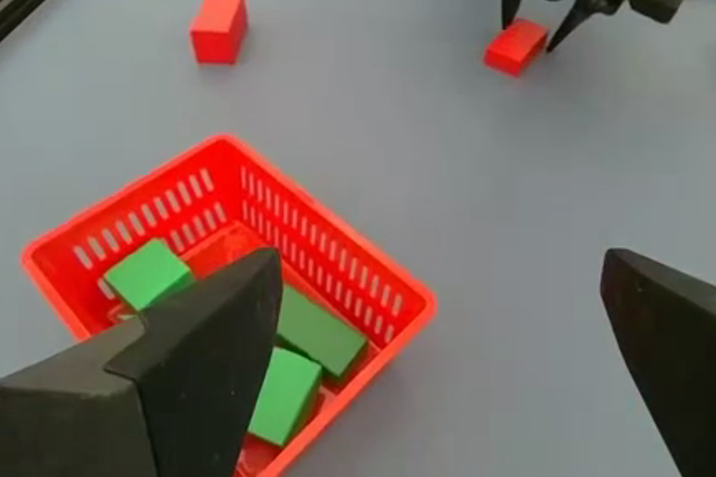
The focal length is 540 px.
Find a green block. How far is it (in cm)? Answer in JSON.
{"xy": [294, 373], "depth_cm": 23.4}
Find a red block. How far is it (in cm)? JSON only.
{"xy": [216, 30], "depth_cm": 39.6}
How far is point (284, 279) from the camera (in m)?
0.293
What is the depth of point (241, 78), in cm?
40.6
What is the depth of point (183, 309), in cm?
7.8
